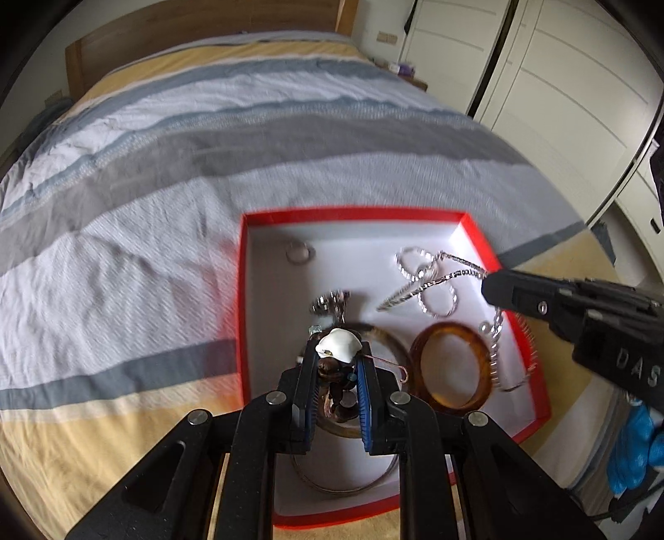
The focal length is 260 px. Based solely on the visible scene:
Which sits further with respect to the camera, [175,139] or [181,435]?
[175,139]

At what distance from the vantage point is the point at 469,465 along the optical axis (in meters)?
0.05

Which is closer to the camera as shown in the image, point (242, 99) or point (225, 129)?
point (225, 129)

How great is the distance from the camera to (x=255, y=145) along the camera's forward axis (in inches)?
11.26

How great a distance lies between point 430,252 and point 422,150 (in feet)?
0.69

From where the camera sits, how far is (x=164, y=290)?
0.16 meters

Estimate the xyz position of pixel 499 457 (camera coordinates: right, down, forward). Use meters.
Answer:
(0.046, 0.050, 0.049)

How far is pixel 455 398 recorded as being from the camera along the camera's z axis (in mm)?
161

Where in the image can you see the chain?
(456,272)

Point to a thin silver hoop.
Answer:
(344, 486)

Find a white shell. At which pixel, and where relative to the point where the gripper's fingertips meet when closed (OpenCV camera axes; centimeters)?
[338, 343], offset (0.1, -1.1, -3.1)

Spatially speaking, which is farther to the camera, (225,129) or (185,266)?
(225,129)

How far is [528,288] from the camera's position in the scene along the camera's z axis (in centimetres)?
9.6

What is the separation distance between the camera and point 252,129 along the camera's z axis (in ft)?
1.02

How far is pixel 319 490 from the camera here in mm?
119

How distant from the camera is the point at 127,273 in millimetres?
164

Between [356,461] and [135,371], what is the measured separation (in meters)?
0.16

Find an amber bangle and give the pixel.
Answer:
(452, 366)

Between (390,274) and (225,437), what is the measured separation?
0.577ft

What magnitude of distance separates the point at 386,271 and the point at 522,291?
0.402 feet

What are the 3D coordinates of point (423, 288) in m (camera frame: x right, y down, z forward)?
(0.073, 0.004, 0.209)

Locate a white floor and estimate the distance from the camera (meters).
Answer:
[257, 315], 0.171 meters

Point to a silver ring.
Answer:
(299, 252)
